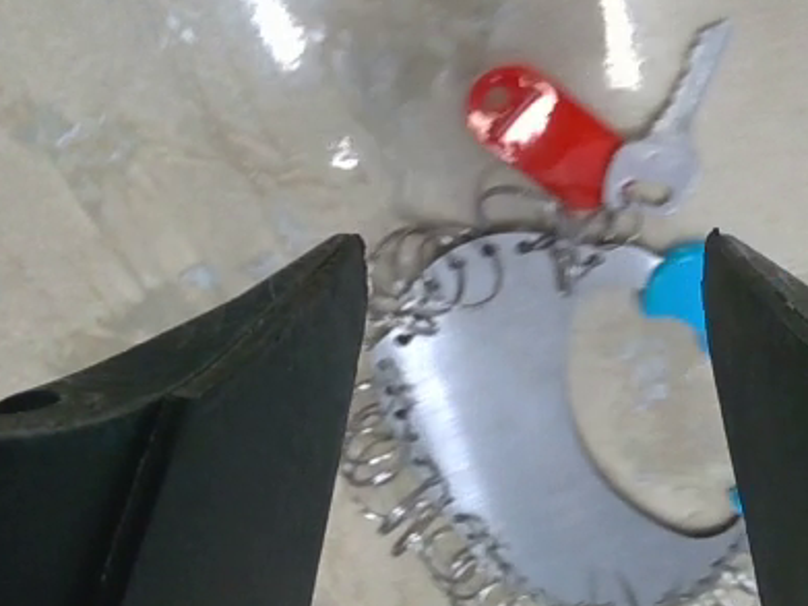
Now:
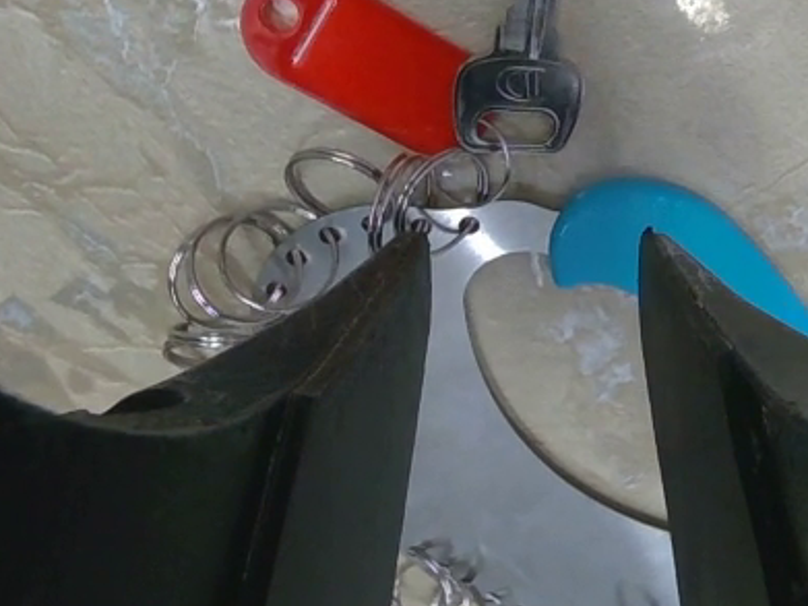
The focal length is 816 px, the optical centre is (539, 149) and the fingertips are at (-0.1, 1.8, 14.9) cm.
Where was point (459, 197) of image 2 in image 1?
[593, 238]
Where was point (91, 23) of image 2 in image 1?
[355, 63]
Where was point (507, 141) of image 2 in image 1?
[637, 202]
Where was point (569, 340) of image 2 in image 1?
[629, 358]
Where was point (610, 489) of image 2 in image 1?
[624, 483]
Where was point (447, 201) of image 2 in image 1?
[584, 240]
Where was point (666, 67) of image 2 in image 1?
[755, 168]
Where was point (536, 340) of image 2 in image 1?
[604, 355]
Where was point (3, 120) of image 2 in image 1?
[256, 122]
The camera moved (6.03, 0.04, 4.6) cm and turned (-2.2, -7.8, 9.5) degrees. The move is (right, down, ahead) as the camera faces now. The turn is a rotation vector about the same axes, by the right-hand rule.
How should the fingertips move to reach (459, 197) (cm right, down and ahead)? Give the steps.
Match in image 1: (593, 238)
Lens distortion: small
Without the rotation = (593, 238) rotated by (2.2, 7.8, -9.5) degrees = (717, 188)
Disparity in x = 717 - 459 = 258 px
Pixels from centre = 717 - 539 = 178 px
Depth = (focal length * move right - pixels from centre * move ahead) / disparity = (816 * 6.03 - 178 * 4.6) / 258 = (4920.48 - 818.8) / 258 = 4101.68 / 258 = 15.9 cm
Right of the camera = (x - centre x) * depth / focal length = (459 - 539) * 15.9 / 816 = -1.6 cm
Down from the camera = (y - centre y) * depth / focal length = (197 - 149) * 15.9 / 816 = 0.9 cm
Offset = (right, down, depth) - fingertips = (-1.6, 0.9, 15.9) - (-0.1, 1.8, 14.9) = (-1.5, -0.9, 1.0) cm
Would the fingertips close on that exact spot? maybe
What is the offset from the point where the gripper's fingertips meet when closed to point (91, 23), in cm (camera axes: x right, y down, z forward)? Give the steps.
Match in image 1: (355, 63)
Lens distortion: small
Without the rotation = (355, 63) rotated by (2.2, 7.8, -9.5) degrees = (454, 55)
Disparity in x = 454 - 91 = 363 px
Pixels from centre = 454 - 539 = -85 px
Depth = (focal length * move right - pixels from centre * move ahead) / disparity = (816 * 6.03 - (-85) * 4.6) / 363 = (4920.48 - (-391)) / 363 = 5311.48 / 363 = 14.6 cm
Right of the camera = (x - centre x) * depth / focal length = (91 - 539) * 14.6 / 816 = -8.0 cm
Down from the camera = (y - centre y) * depth / focal length = (23 - 149) * 14.6 / 816 = -2.3 cm
Offset = (right, down, depth) - fingertips = (-8.0, -2.3, 14.6) - (-0.1, 1.8, 14.9) = (-7.9, -4.1, -0.3) cm
Would the fingertips close on that exact spot? no
